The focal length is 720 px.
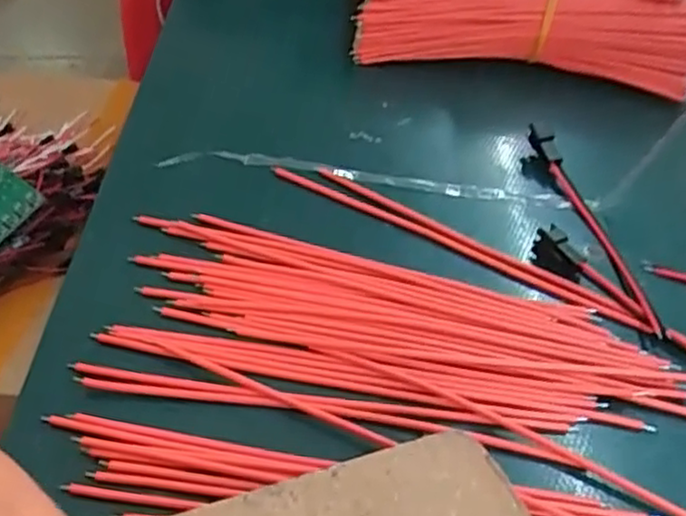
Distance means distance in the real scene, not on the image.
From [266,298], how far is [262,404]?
1.51 inches

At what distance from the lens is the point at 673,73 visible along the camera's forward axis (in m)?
0.32

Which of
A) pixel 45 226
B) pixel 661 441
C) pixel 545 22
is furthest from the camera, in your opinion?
pixel 45 226

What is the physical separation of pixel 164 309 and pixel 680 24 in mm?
244

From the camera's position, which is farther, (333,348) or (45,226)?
(45,226)

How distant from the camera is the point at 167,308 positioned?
22.8 centimetres

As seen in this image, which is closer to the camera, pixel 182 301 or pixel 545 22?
pixel 182 301

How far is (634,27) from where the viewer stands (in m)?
0.32

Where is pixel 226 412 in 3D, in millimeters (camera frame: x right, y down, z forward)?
(-34, 44, 205)

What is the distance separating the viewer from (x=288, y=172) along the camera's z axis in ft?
0.91

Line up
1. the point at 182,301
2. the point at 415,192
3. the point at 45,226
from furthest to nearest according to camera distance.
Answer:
the point at 45,226 > the point at 415,192 > the point at 182,301

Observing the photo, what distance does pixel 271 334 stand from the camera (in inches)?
8.61

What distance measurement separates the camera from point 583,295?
0.23 metres

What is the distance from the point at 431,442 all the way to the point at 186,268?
11.0 centimetres

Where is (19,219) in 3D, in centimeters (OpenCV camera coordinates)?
(-28.2, -3.4, 61.4)

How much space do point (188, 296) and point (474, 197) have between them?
112 mm

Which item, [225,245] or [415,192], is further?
[415,192]

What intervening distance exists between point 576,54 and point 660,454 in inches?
7.36

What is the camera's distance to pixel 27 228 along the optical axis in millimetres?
656

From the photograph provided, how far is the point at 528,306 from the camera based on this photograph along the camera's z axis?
0.757 ft

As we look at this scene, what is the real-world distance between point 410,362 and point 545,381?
0.129 feet

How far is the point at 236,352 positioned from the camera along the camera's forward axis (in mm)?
216

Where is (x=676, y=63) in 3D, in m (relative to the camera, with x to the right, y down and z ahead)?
(0.140, -0.082, 0.313)
